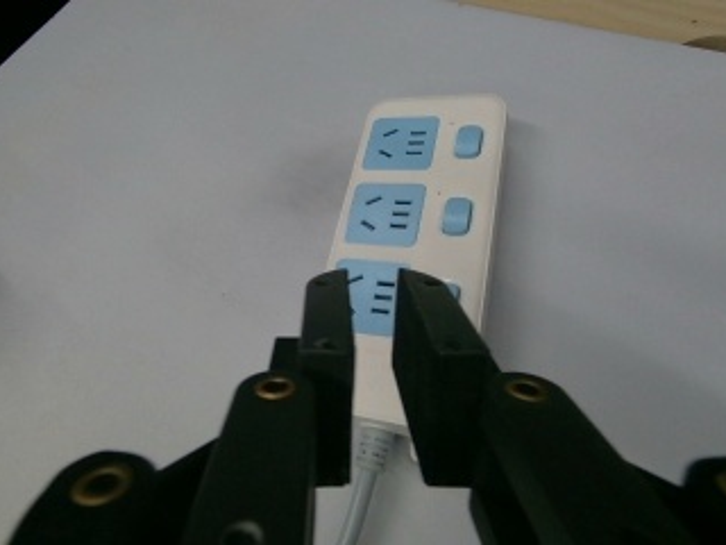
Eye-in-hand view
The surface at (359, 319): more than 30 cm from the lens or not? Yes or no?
No
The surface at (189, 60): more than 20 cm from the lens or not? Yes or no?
Yes
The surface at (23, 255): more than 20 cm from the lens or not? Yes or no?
Yes
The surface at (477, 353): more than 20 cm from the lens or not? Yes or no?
No
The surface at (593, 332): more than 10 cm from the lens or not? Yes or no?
Yes
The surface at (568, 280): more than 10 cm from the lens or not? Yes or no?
Yes
